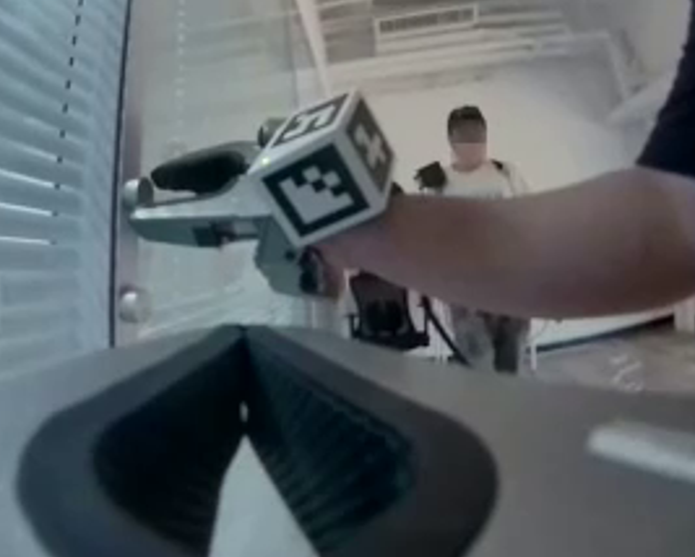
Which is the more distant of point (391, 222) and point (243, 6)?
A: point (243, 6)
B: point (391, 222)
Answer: A
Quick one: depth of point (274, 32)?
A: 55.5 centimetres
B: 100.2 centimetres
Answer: B
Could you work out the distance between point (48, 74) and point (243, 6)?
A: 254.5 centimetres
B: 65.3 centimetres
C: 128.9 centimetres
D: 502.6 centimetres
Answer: B
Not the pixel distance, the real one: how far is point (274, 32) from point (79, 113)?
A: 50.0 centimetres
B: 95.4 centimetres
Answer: B
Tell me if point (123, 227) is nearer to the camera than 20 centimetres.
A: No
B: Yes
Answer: A
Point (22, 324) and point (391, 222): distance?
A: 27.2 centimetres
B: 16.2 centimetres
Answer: A
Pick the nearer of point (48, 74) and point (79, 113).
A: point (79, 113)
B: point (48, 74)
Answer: B
